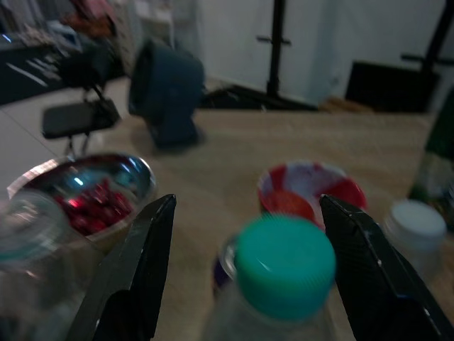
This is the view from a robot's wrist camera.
How wide must the gripper open to fit around the teal cap @ column 284, row 258?
=> around 2.8 centimeters
How far back from the lens is the teal cap @ column 284, row 258?
=> around 7.9 centimeters
